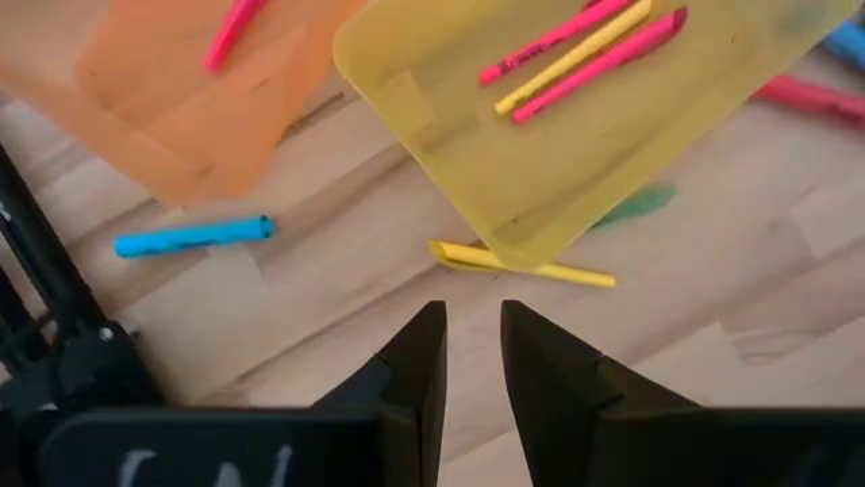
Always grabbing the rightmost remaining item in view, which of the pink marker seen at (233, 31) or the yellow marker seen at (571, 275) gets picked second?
the pink marker
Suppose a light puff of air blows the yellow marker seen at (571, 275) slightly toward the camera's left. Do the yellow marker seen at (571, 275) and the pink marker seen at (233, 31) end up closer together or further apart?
closer together
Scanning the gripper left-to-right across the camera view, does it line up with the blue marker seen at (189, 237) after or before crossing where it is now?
before
